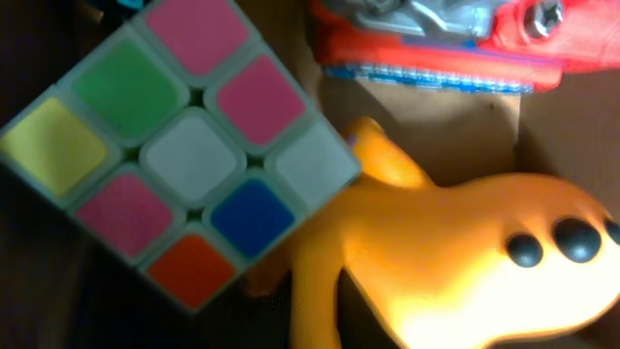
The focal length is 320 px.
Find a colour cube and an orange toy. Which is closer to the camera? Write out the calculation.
Colour cube: pixel (177, 144), depth ~ 7.2 cm
Orange toy: pixel (479, 260), depth ~ 9.3 cm
Depths: 7.2 < 9.3
Answer: colour cube
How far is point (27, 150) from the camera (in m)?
0.067
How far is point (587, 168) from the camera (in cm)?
12.3
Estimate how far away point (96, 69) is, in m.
0.065
